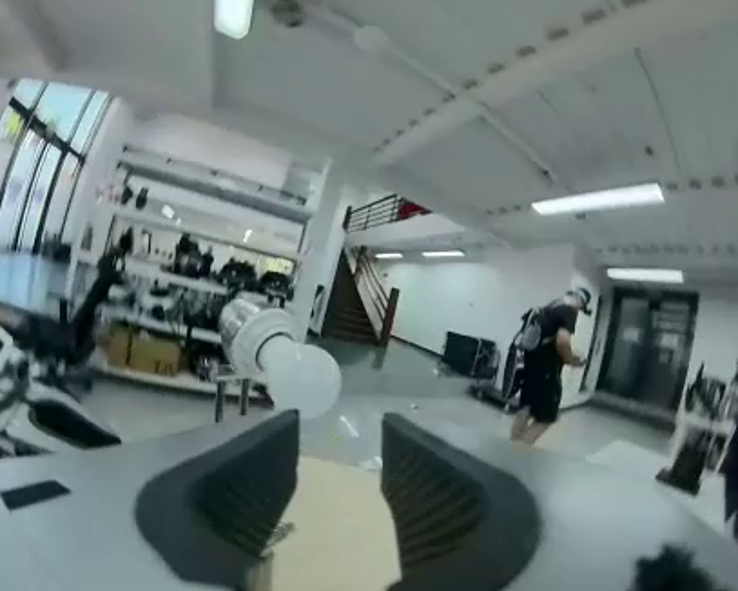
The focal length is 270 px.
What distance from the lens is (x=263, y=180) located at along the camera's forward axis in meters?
7.513

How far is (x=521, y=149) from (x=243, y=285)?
9.448 feet

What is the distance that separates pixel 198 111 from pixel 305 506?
336.5cm

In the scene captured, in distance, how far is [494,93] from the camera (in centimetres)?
154.0

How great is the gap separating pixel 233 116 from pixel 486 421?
4.754 meters

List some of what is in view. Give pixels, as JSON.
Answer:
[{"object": "bulb", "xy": [298, 376]}]

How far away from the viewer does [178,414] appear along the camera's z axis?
1784mm

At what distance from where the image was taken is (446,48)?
1.401 metres

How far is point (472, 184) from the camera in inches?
128.82

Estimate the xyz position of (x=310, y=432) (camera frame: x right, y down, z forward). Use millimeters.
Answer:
(-490, 1205, 2228)

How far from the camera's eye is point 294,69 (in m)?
1.815

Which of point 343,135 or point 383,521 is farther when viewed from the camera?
point 343,135

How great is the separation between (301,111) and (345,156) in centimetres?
72.3

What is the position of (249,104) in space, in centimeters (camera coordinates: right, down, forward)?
(-125.3, -205.0, 235.7)

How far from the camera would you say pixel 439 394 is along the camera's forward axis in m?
4.120

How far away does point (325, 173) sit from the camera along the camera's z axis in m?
2.838

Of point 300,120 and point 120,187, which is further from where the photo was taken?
point 300,120

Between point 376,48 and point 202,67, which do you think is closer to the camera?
point 376,48
